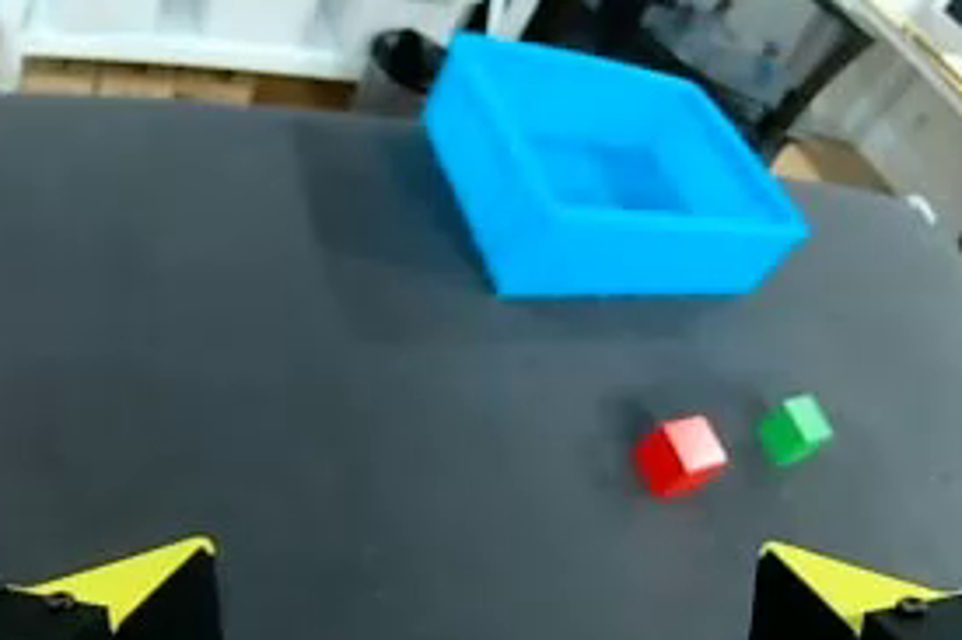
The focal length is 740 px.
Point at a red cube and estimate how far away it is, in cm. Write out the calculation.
Location: (676, 456)
Edge pixels: (640, 475), (715, 437)
Size in pixels = √((715 − 640)² + (475 − 437)²) = 84 px
True size ≈ 4.3 cm
Depth = focal length × true size / size in pixels = 740 × 4.3 / 84 = 37.9 cm
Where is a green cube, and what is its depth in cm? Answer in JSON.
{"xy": [792, 431], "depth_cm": 40.3}
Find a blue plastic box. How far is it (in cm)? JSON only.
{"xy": [599, 176], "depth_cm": 54.2}
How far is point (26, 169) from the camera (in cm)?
31.4
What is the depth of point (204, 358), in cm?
29.8
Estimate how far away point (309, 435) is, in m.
0.30
